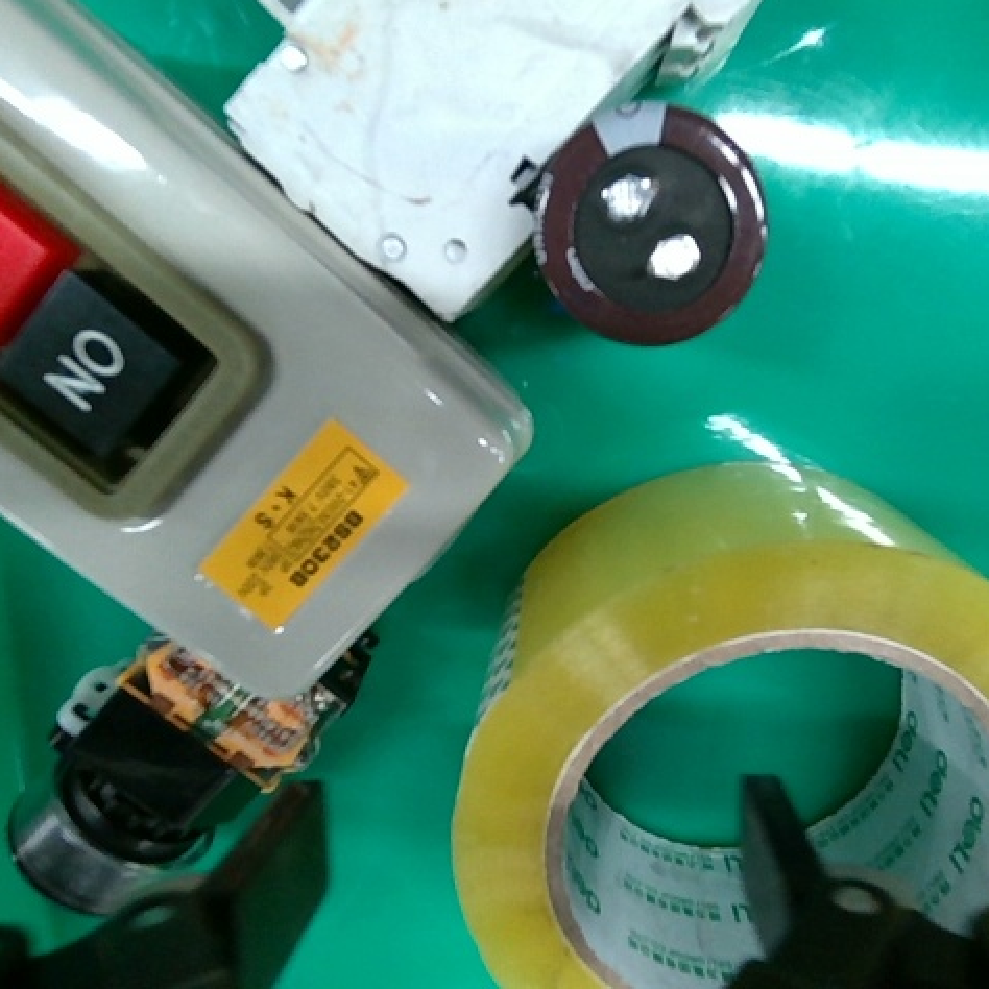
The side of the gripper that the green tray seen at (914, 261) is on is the right.
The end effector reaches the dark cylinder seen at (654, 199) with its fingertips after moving 0.019 metres to the right, 0.105 metres up and 0.053 metres back.
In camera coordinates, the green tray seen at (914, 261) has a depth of 0.153 metres.
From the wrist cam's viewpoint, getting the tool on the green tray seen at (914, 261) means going up.
